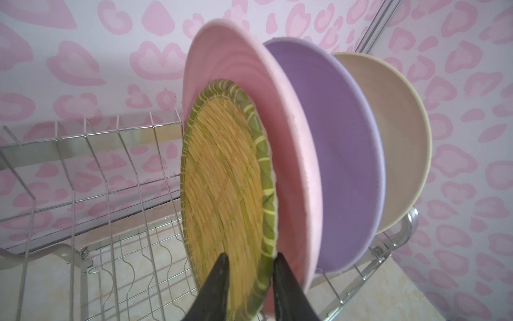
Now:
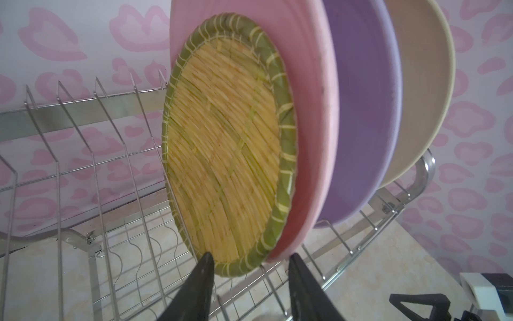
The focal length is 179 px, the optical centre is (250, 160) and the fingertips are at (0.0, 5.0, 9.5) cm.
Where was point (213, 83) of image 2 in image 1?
[220, 132]
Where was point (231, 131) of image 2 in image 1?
[233, 181]
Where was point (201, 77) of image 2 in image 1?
[212, 124]
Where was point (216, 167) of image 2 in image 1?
[221, 208]
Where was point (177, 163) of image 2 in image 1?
[192, 194]
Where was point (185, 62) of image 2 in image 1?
[200, 109]
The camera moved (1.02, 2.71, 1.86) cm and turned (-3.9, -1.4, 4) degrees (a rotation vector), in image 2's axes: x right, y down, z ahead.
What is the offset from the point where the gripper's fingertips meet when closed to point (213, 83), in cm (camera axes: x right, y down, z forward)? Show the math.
In image 1: (220, 132)
Lens distortion: small, but non-square pixels can throw off triangulation
Depth by eye: about 13.8 cm
Right of the camera: about -2.9 cm
Down from the camera: about -5.5 cm
Offset = (right, down, depth) - fingertips = (-2.9, -5.5, 13.8) - (0.0, 5.0, 9.5) = (-2.9, -10.5, 4.3) cm
Would closing now pinch that exact spot? no
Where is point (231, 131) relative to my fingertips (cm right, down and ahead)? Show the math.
In image 1: (233, 181)
Lens distortion: small, but non-square pixels can throw off triangulation
Depth by eye: about 12.8 cm
Right of the camera: about -1.4 cm
Down from the camera: about -1.9 cm
Offset = (right, down, depth) - fingertips = (-1.4, -1.9, 12.8) - (0.0, 5.0, 9.5) = (-1.4, -6.9, 3.3) cm
Would closing now pinch that exact spot? no
